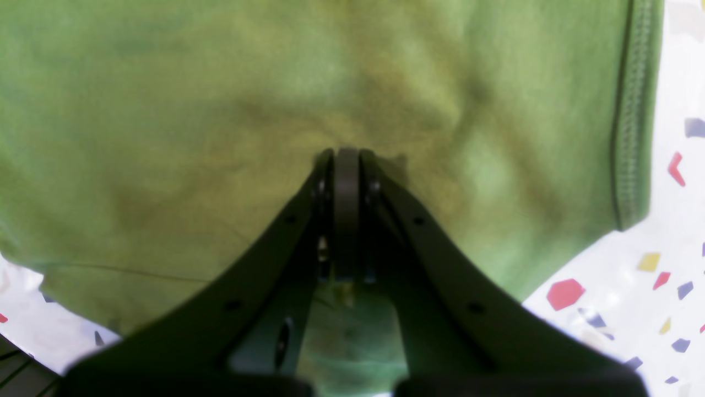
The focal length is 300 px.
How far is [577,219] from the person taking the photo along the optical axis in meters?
0.104

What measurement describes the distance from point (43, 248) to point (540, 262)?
21.0 centimetres

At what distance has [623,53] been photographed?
0.293 ft

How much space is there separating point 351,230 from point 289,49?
0.207 ft

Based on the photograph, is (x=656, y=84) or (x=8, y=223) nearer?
(x=656, y=84)

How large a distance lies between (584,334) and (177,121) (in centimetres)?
17.4

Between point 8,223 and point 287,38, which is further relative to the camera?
point 8,223

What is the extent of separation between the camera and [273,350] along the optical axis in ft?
0.212

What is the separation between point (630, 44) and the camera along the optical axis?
0.289ft

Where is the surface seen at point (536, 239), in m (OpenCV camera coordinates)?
(0.066, 0.015, 0.108)

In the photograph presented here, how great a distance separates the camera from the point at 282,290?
6.5cm

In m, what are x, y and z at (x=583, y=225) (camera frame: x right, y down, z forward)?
(0.080, 0.009, 0.104)

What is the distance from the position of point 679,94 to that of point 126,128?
7.37 inches

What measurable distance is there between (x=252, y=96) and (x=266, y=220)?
0.151ft

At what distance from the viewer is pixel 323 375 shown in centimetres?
13.8

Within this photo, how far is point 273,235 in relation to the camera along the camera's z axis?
0.245ft

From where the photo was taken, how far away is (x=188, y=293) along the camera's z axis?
0.433 ft

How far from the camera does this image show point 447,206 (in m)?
0.109

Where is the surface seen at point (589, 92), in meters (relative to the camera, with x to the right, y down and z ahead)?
(0.074, -0.033, 0.093)

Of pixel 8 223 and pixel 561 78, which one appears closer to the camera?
pixel 561 78

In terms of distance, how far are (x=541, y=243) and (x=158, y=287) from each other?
158 mm
